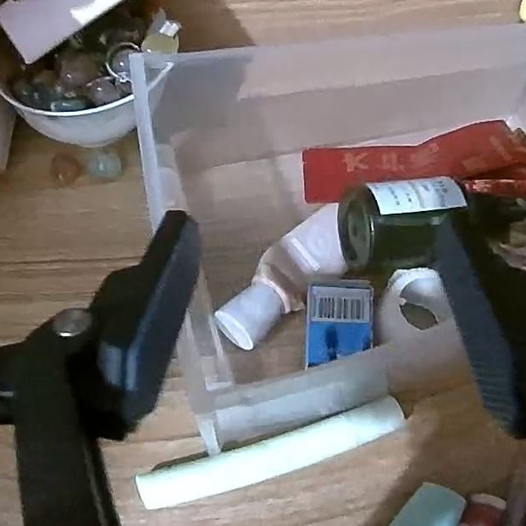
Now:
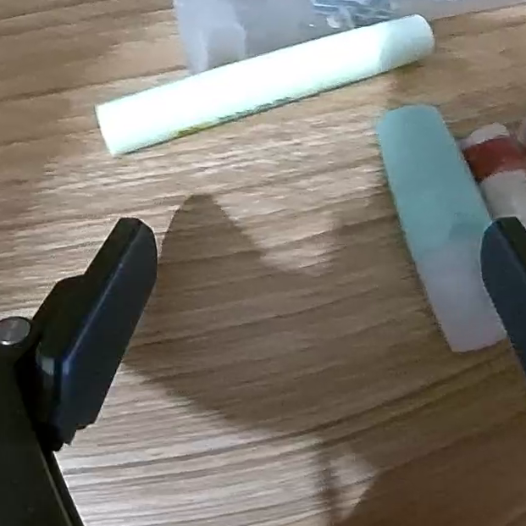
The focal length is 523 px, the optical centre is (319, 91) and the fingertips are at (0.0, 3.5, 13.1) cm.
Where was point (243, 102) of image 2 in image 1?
[249, 479]
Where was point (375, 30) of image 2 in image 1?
[358, 412]
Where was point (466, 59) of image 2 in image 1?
[438, 420]
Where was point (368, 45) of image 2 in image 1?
[351, 426]
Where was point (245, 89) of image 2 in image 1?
[250, 470]
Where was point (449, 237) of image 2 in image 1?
out of view
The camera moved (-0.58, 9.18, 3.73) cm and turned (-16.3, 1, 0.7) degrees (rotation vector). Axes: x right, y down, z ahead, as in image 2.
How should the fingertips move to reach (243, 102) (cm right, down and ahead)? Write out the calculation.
Match in image 1: (249, 479)
Lens distortion: too large to triangulate
Depth ≈ 14.8 cm
Right of the camera = (x - centre x) × depth / focal length = (243 - 319) × 14.8 / 523 = -2.2 cm
Down from the camera = (y - centre y) × depth / focal length = (102 - 91) × 14.8 / 523 = 0.3 cm
From the fingertips = (right, down, depth) - fingertips = (-2.2, 0.3, 14.8) - (0.0, 3.5, 13.1) = (-2.2, -3.2, 1.7) cm
Between the fingers? no
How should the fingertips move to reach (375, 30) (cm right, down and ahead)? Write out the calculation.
Match in image 1: (358, 412)
Lens distortion: too large to triangulate
Depth ≈ 16.4 cm
Right of the camera = (x - centre x) × depth / focal length = (375 - 319) × 16.4 / 523 = 1.8 cm
Down from the camera = (y - centre y) × depth / focal length = (30 - 91) × 16.4 / 523 = -1.9 cm
From the fingertips = (right, down, depth) - fingertips = (1.8, -1.9, 16.4) - (0.0, 3.5, 13.1) = (1.8, -5.4, 3.3) cm
Between the fingers? no
